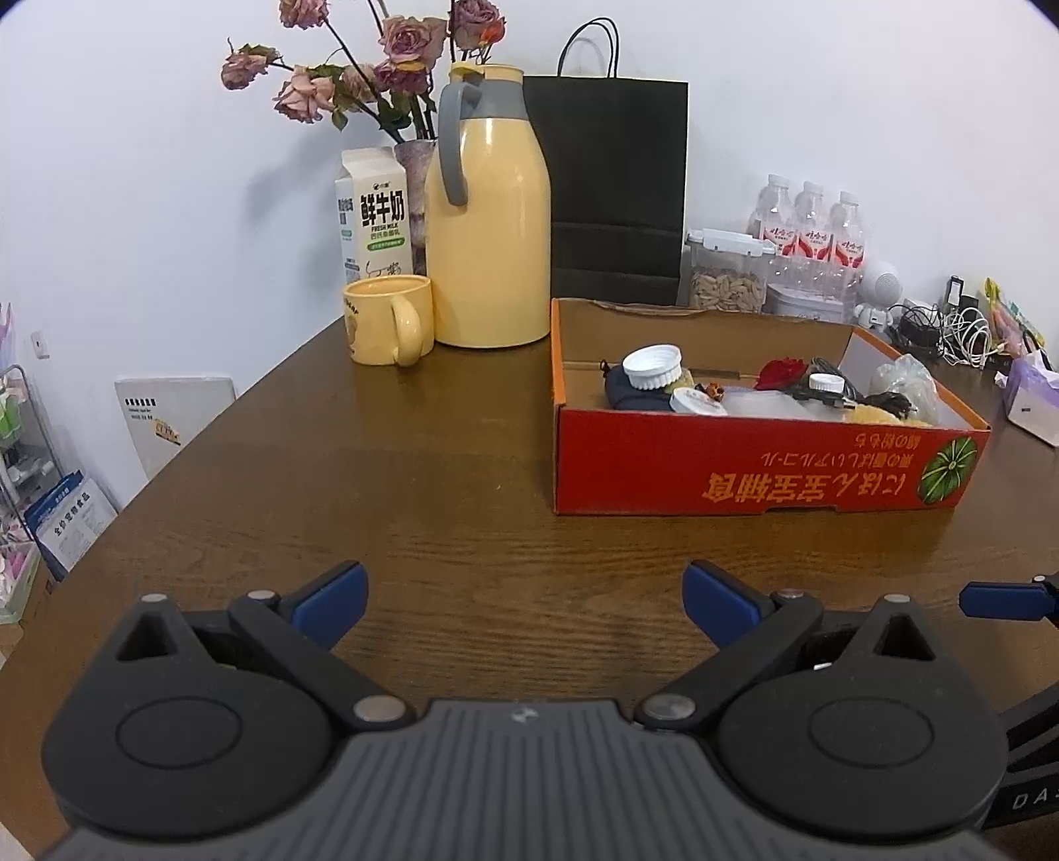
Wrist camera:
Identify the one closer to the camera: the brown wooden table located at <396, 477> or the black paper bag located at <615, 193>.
brown wooden table

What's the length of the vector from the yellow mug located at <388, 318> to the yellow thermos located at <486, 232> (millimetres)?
131

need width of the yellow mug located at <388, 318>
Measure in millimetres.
92

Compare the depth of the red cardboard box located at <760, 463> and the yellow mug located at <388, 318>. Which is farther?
yellow mug

